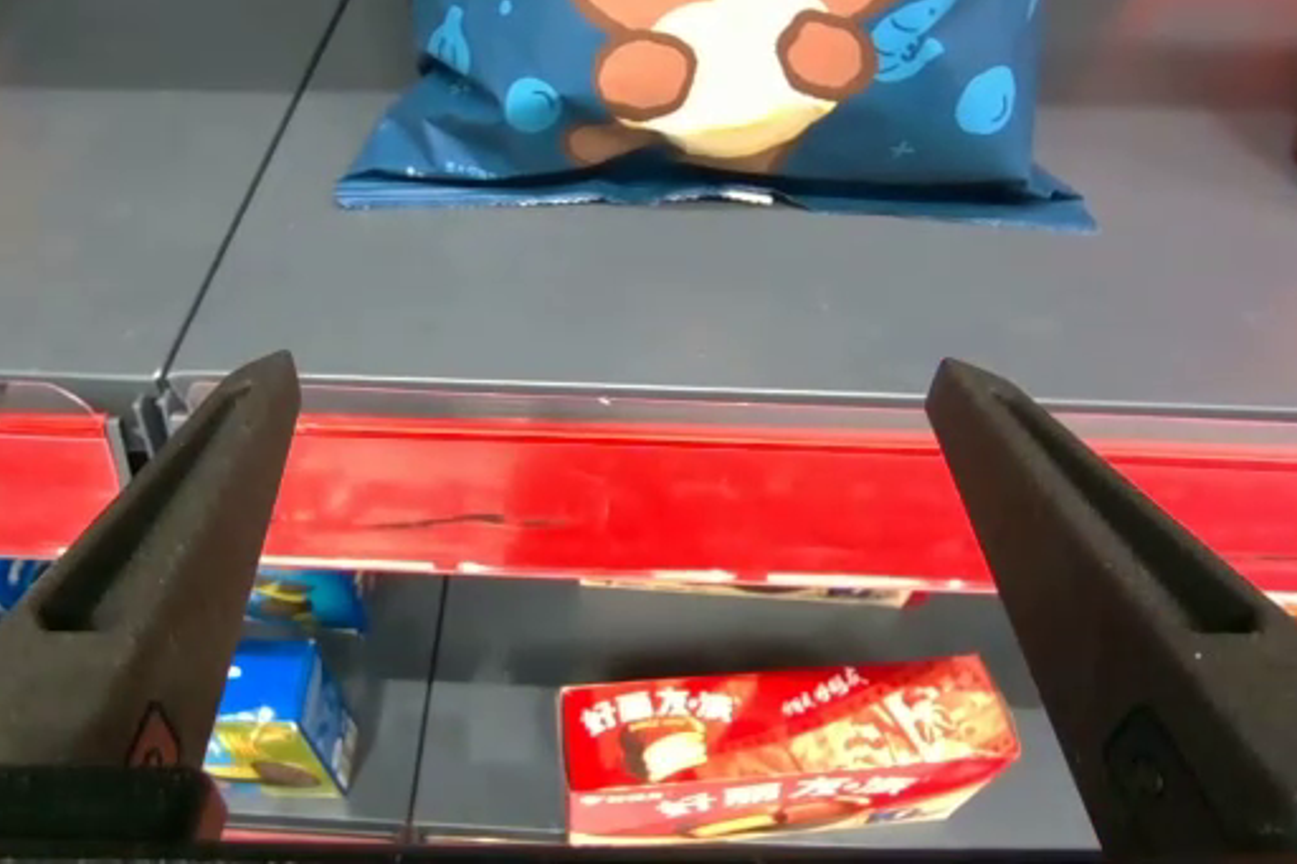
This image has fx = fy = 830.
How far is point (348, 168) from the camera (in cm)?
26.1
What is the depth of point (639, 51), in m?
0.206
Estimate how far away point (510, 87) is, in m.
0.219
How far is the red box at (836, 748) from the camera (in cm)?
45.5
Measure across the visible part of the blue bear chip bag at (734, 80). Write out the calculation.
Real size ≈ 16.8 cm
Opposite edges: (425, 72), (1035, 89)
Size in the image = √((1035 − 425)² + (89 − 72)²) = 610 px
